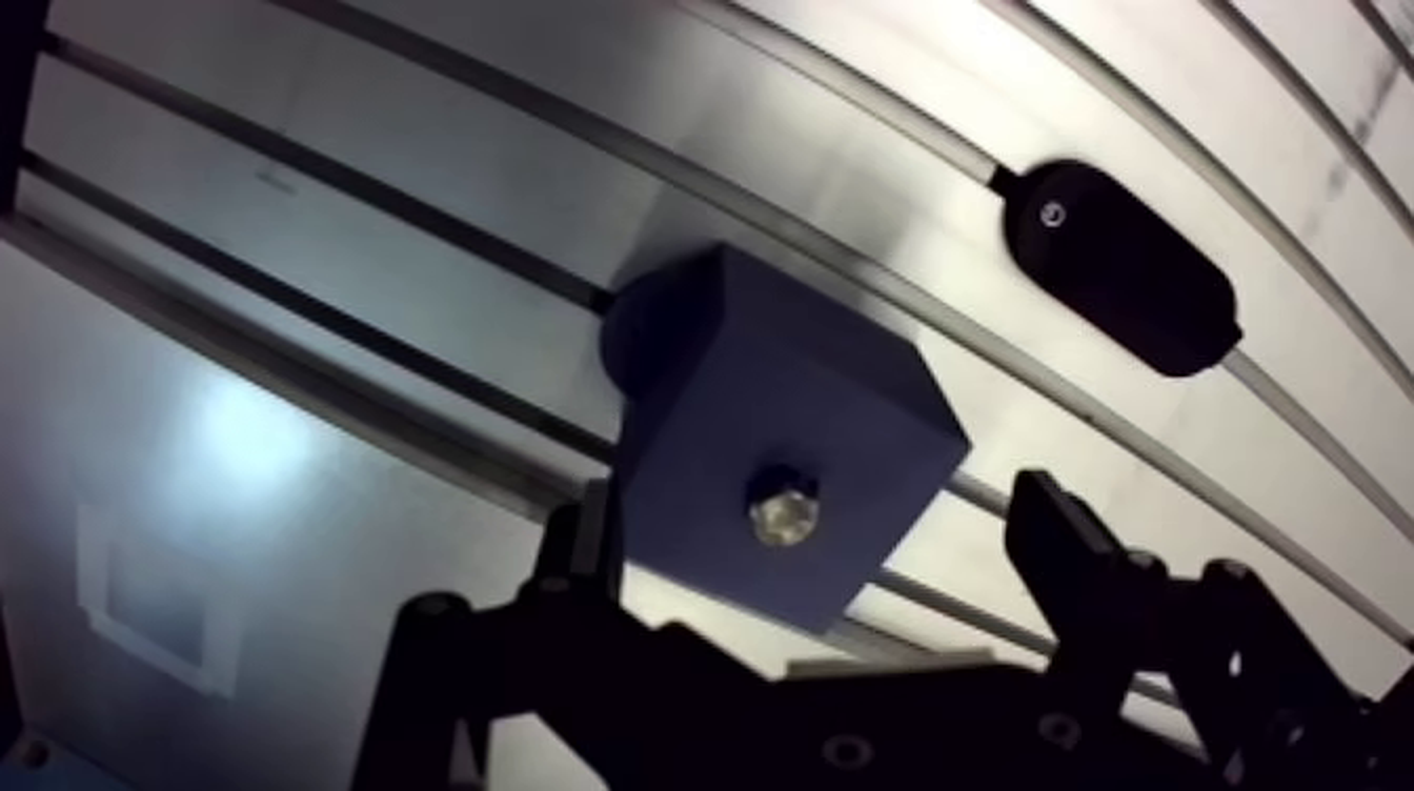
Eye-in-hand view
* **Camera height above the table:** 24.8 centimeters.
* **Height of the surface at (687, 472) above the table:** 7.0 centimeters.
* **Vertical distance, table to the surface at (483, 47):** 0.0 centimeters.
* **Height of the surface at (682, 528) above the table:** 7.0 centimeters.
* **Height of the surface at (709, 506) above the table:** 7.0 centimeters.
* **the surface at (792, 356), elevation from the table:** 6.9 centimeters.
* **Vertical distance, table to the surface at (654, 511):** 7.0 centimeters.
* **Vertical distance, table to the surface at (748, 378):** 6.9 centimeters.
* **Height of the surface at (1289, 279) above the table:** 0.0 centimeters.
